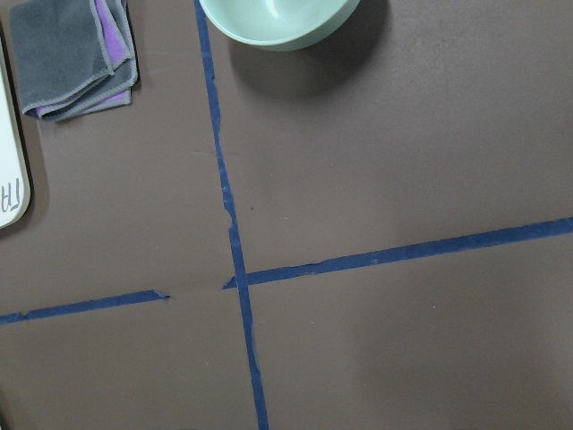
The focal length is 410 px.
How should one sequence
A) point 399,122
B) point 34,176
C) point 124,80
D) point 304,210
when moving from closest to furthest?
point 399,122
point 304,210
point 124,80
point 34,176

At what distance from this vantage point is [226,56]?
36.1cm

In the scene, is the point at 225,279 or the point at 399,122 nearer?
the point at 399,122

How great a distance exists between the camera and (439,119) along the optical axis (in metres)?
0.30

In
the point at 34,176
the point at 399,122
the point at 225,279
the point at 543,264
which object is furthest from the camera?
the point at 34,176

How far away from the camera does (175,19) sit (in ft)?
1.25

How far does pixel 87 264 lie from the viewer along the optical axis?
410mm

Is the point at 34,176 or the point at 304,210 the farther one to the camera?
the point at 34,176

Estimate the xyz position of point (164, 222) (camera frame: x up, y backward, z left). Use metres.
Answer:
(-0.008, -0.379, 0.113)

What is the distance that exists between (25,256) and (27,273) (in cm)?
1.8

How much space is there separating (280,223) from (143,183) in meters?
0.14

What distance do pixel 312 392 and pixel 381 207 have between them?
154 millimetres

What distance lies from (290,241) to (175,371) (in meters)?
0.16

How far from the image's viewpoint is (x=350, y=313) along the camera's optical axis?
316mm

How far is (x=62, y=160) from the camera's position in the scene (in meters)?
0.43

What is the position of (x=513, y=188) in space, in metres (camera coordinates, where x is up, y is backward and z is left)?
(0.017, -0.280, -0.153)

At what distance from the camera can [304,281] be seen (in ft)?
1.08

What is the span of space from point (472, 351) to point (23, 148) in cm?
47.5

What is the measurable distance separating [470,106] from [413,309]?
0.15m

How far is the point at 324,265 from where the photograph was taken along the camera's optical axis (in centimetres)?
32.4

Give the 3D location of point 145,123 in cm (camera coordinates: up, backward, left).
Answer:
(8.5, -39.0, 13.4)

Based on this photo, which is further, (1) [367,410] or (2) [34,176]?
(2) [34,176]

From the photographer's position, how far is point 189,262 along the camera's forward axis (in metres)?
0.37
